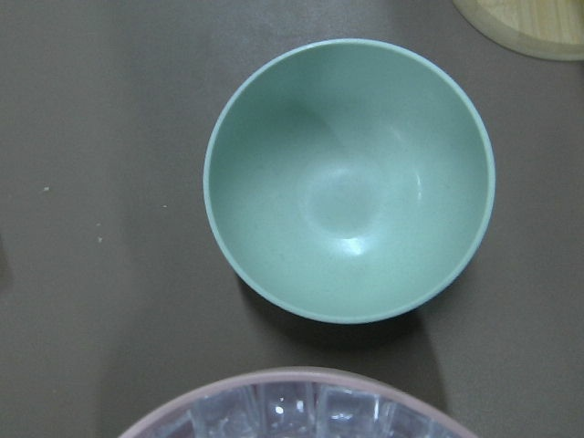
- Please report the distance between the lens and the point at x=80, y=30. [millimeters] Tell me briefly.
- Approximately 281 mm.
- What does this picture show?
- It shows an empty pale green bowl on a dark grey-brown surface, with a pink-rimmed container of clear pieces and a round wooden object partly in view.
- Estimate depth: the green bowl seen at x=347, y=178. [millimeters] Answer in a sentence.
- That's 249 mm.
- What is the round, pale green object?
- An empty bowl
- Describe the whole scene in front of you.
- A pale green bowl sits empty on a plain dark grey-brown surface with a few tiny light specks on it. At the bottom edge, part of a round container with a pale pink rim is visible, holding clear, blocky pieces. A light wooden object with a rounded edge is partly visible in the top right corner.
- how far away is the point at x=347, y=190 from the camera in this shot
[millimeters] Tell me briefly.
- 249 mm.
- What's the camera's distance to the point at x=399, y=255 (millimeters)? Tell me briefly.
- 230 mm or so.
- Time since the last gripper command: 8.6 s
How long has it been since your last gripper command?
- It has been 8.6 seconds since my last gripper command.
